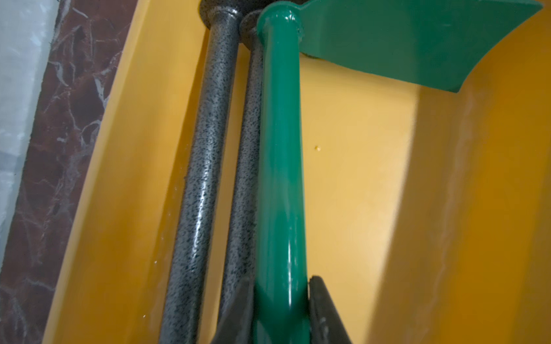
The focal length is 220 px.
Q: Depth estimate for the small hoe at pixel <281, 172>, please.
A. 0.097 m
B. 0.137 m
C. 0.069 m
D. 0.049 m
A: A
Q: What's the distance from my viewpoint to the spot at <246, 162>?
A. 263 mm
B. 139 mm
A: B
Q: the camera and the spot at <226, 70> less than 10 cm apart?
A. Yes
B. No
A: B
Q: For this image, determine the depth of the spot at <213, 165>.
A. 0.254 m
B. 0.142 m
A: B
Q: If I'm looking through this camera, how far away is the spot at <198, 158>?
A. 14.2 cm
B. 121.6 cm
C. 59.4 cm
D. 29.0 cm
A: A
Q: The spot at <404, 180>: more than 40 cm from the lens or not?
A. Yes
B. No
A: B
